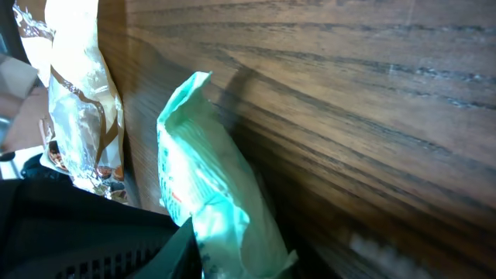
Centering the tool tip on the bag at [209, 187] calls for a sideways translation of 11 millimeters left.
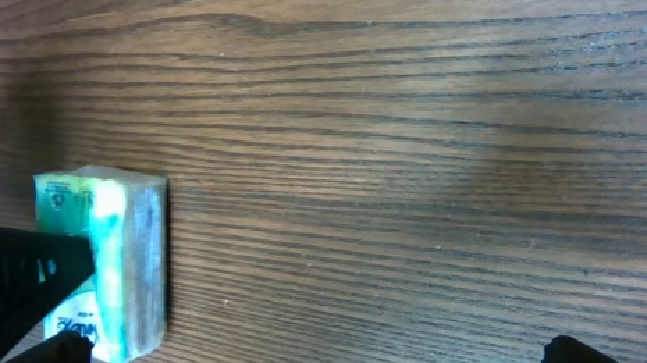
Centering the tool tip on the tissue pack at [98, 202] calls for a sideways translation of 90 millimeters left.
